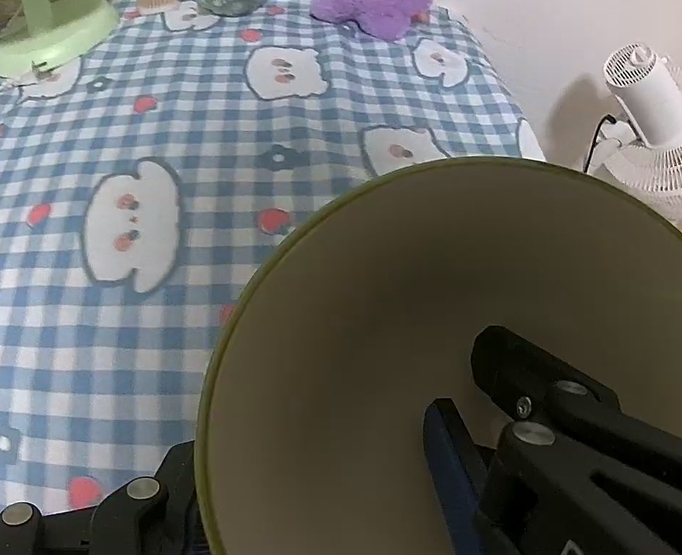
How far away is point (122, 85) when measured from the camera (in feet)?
1.21

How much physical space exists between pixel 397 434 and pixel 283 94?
1.143 ft

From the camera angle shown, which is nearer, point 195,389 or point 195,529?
point 195,529

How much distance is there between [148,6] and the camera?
0.43 m

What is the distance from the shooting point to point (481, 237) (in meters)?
0.11

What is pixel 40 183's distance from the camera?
29.5cm

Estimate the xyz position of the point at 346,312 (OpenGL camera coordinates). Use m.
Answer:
(0.001, -0.008, -0.105)

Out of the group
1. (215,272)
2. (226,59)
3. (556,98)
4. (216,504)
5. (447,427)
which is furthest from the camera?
(556,98)

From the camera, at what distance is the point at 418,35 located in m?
0.48

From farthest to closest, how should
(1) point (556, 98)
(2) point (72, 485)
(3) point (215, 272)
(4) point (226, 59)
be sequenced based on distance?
(1) point (556, 98)
(4) point (226, 59)
(3) point (215, 272)
(2) point (72, 485)

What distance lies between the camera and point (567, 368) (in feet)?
0.31

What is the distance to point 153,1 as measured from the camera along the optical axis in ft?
1.40

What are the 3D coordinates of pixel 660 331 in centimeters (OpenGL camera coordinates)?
(8.5, -1.4, -9.5)

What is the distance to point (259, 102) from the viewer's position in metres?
0.37

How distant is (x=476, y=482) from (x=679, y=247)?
76 mm

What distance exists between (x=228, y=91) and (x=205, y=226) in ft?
0.53

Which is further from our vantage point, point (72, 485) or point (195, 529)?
point (72, 485)

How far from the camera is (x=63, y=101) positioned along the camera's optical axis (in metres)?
0.35

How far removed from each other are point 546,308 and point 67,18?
583 millimetres

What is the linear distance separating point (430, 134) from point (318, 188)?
129 millimetres

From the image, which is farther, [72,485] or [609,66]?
[609,66]

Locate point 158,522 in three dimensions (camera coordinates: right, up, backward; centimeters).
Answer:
(-3.4, -4.5, -6.8)

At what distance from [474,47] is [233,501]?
1.861ft
